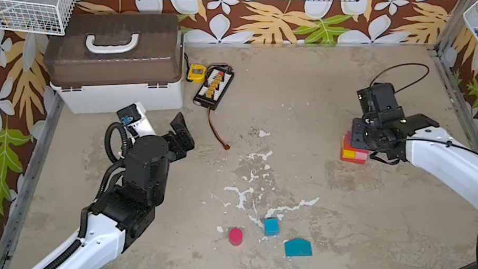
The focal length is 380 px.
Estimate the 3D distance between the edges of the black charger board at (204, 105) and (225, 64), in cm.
14.8
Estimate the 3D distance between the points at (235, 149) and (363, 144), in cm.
32.9
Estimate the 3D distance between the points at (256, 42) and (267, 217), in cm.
58.5
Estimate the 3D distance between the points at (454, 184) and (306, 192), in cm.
42.8
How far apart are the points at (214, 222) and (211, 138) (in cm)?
22.3
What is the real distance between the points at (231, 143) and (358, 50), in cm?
52.3
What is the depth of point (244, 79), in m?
1.148
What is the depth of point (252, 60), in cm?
120.3
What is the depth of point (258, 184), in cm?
93.9
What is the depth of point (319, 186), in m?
0.937
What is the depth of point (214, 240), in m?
0.855
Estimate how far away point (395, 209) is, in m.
0.905
